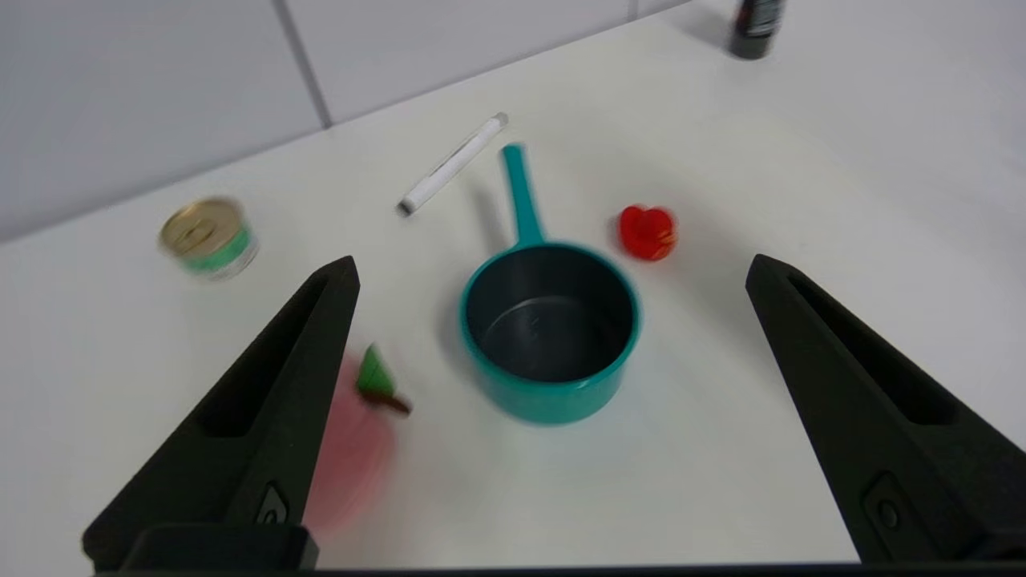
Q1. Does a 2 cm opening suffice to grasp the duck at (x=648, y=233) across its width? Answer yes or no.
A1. no

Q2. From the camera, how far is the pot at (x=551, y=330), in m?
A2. 0.376 m.

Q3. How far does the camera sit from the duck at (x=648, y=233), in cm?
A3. It's about 39.6 cm away.

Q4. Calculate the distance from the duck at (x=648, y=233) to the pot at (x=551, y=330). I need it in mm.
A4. They're about 107 mm apart.

